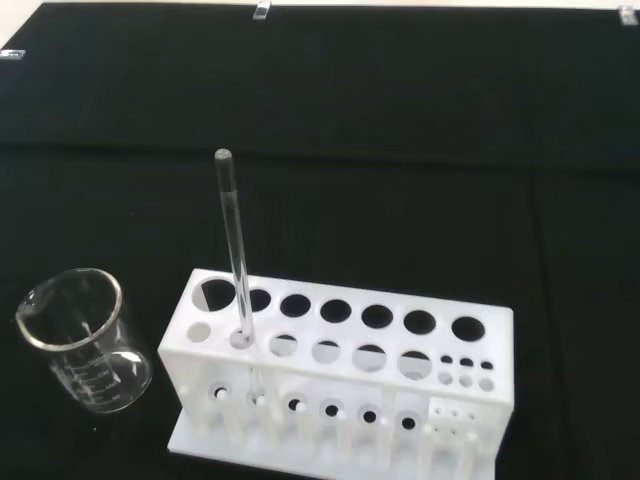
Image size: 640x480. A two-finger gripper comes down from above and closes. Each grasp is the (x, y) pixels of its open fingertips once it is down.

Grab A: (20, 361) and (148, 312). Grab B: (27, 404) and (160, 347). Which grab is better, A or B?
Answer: A

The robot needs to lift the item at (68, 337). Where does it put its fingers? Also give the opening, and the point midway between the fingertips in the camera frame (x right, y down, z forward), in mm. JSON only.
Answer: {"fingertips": [[22, 366], [141, 298]], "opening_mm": 90, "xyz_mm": [-170, 65, 441]}

